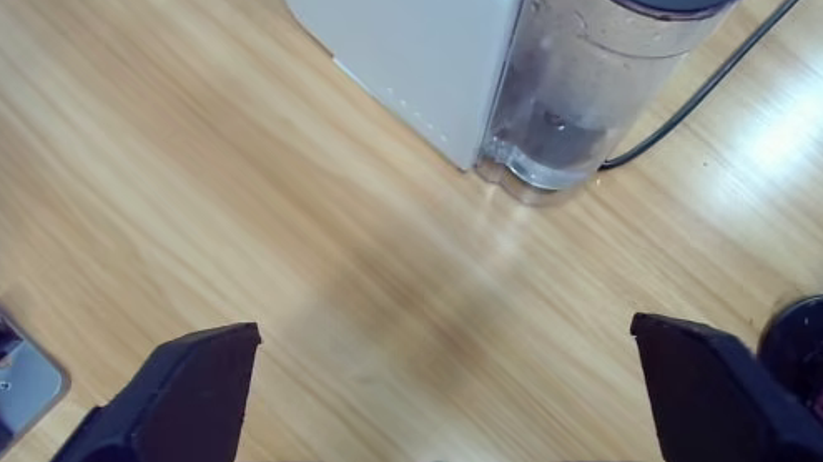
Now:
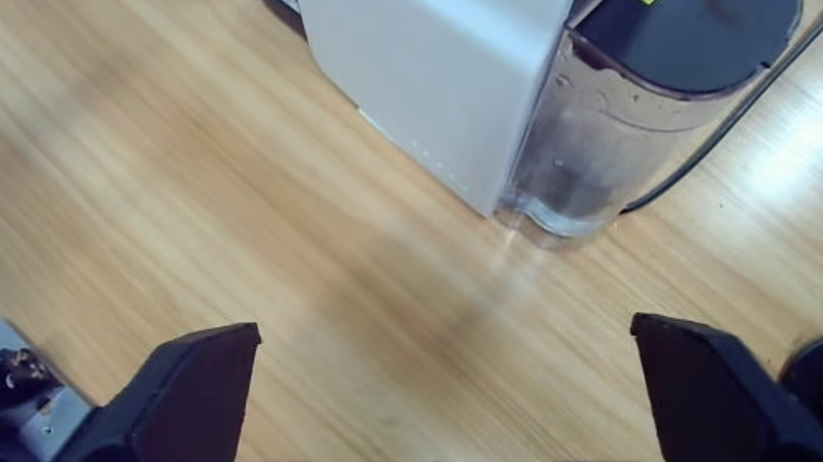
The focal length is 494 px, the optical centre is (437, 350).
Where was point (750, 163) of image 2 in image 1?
[735, 122]
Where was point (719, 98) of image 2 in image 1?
[700, 20]
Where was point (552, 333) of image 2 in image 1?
[533, 291]
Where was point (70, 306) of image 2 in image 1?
[30, 258]
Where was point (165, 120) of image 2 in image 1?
[131, 67]
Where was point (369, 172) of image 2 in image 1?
[345, 123]
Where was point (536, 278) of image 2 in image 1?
[517, 236]
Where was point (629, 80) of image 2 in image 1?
out of view
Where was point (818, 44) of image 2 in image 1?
[804, 4]
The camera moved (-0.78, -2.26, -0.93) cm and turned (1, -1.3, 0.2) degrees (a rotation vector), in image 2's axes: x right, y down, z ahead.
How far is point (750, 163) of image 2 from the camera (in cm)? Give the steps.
Match in image 1: (735, 122)
Lens distortion: small
Without the rotation = (735, 122) rotated by (-1, 1.3, -0.2) degrees = (747, 128)
Disparity in y = 128 − 163 = -35 px
Pixels from centre = 128 − 350 = -222 px
Depth = (focal length × move down − pixels from centre × move ahead) / disparity = (494 × (-2.26) − (-222) × (-0.93)) / (-35) = (-1116.44 − 206.46) / (-35) = -1322.9 / (-35) = 37.8 cm
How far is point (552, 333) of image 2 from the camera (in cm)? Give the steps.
Match in image 1: (533, 291)
Lens distortion: small
Without the rotation = (533, 291) rotated by (-1, 1.3, -0.2) degrees = (544, 299)
Disparity in y = 299 − 333 = -34 px
Pixels from centre = 299 − 350 = -51 px
Depth = (focal length × move down − pixels from centre × move ahead) / disparity = (494 × (-2.26) − (-51) × (-0.93)) / (-34) = (-1116.44 − 47.43) / (-34) = -1163.87 / (-34) = 34.2 cm
